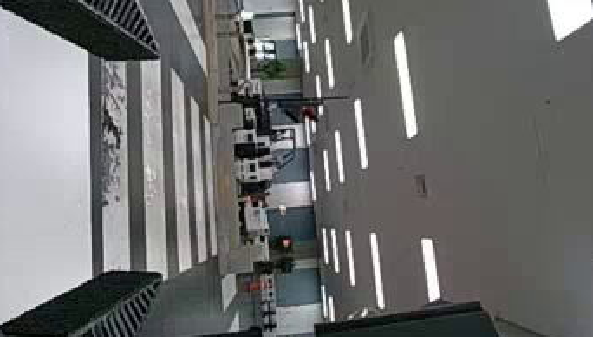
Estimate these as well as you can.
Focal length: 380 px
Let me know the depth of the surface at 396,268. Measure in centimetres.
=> 540.5 cm, roughly.
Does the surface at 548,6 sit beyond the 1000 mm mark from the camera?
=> Yes.
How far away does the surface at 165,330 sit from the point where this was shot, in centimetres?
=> Its depth is about 327.8 cm.
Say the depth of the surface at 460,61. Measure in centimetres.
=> I'd estimate 317.2 cm.
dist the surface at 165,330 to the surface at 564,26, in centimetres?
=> Close to 362.1 cm.
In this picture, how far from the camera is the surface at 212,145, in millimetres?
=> Roughly 6584 mm.
